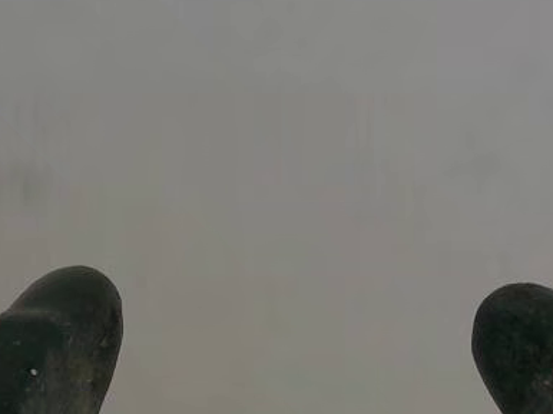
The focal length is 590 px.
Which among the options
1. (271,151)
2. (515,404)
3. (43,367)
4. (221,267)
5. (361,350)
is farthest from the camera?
(361,350)

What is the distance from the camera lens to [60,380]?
2.84 inches

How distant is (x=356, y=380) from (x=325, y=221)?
0.381ft

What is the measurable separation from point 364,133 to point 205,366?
158 mm

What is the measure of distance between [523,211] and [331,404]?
15.8 centimetres

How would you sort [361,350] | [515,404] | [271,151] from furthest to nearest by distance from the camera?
[361,350]
[271,151]
[515,404]

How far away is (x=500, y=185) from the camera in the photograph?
0.253m

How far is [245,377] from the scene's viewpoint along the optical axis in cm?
32.1

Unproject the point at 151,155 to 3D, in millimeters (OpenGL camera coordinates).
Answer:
(-50, 20, -235)

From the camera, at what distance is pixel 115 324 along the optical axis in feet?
0.320

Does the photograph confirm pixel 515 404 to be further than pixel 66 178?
No

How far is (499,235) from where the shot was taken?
10.62 inches

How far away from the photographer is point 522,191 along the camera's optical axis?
25.5cm

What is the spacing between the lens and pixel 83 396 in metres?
0.082

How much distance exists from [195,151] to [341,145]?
5.8cm

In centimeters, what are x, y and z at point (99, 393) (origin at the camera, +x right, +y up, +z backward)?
(-2.9, -3.0, -9.2)

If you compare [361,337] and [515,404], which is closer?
[515,404]

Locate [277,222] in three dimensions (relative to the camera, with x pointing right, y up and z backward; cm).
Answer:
(0.0, -0.7, -25.9)

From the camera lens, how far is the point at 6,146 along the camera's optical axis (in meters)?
0.228

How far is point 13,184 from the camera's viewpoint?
239 mm

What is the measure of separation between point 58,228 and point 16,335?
0.193m

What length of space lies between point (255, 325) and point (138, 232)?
0.267 ft

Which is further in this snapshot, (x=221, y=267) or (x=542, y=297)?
(x=221, y=267)
